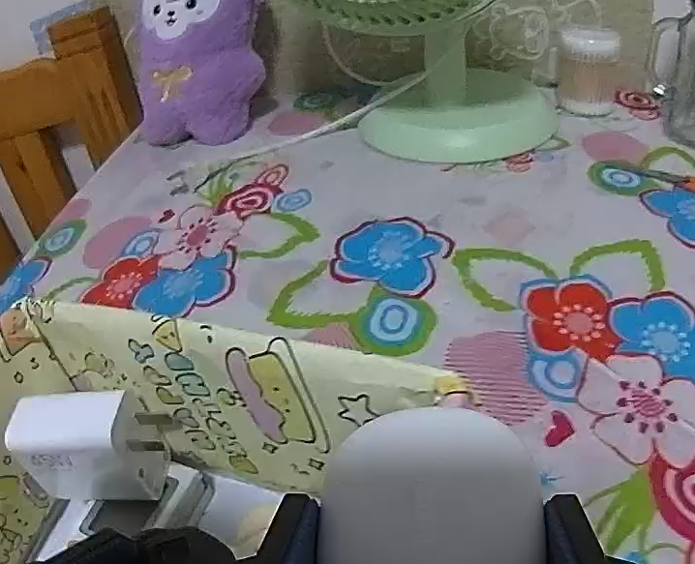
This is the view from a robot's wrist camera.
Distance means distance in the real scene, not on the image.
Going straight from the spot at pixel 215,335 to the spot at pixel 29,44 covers 64 cm.
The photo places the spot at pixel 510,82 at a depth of 52 cm.
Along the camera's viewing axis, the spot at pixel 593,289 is 32 cm out.
